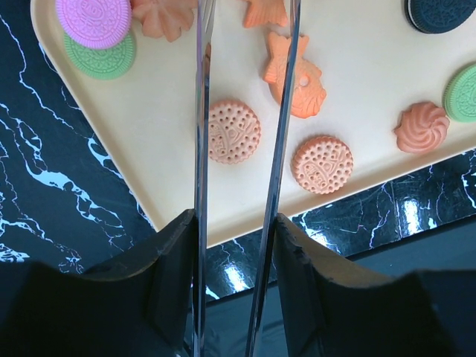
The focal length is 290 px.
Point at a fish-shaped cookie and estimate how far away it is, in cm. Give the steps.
Position in the image: (263, 11)
Edges: (246, 14), (285, 14)
Apparent size = 285 - 246 = 39 px
Physical size: about 2.7 cm
Depth = focal length * physical size / apparent size = 290 * 2.7 / 39 = 20.1 cm
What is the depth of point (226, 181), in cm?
24.3
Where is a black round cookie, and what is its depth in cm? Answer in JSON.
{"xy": [432, 16], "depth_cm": 19.1}
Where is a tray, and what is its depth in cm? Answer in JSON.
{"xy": [381, 66], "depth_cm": 21.3}
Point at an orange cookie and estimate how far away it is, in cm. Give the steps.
Position in the image: (323, 163)
Edges: (296, 151), (348, 177)
Apparent size = sqrt((348 - 296)^2 + (177 - 151)^2) = 58 px
Physical size: about 4.9 cm
Depth = focal length * physical size / apparent size = 290 * 4.9 / 58 = 24.5 cm
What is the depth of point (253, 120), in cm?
21.4
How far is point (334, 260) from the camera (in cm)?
8.6
